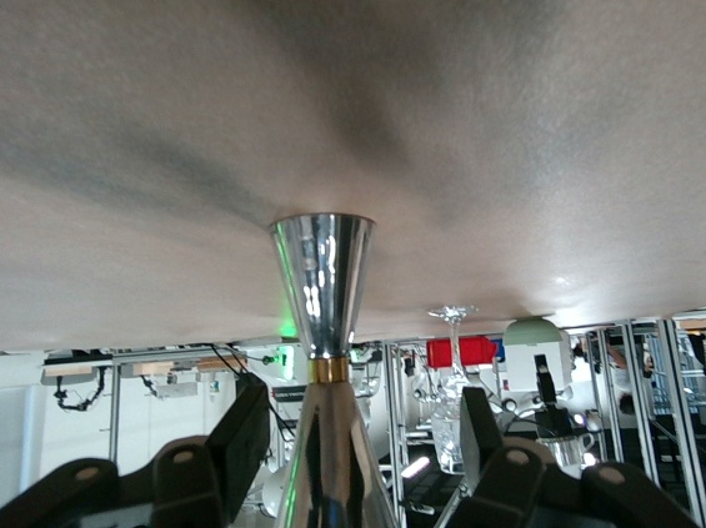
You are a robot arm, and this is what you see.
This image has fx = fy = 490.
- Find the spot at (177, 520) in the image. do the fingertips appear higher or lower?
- higher
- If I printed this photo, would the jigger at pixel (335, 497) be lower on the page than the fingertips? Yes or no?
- yes
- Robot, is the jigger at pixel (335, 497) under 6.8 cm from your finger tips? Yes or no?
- yes
